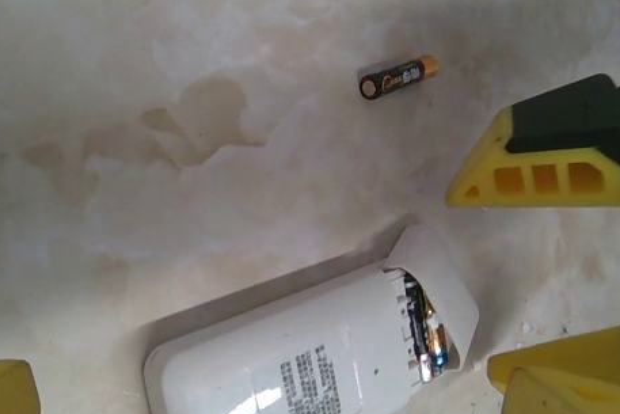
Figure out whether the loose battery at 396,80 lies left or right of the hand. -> Right, no doubt.
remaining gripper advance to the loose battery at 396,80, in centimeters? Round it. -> Roughly 15 cm ahead of the tips.
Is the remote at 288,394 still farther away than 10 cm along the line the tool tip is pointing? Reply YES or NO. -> NO
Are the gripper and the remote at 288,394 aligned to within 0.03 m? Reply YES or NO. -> NO
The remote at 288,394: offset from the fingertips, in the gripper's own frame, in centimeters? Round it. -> Go 1 cm right, 6 cm down and 5 cm forward.
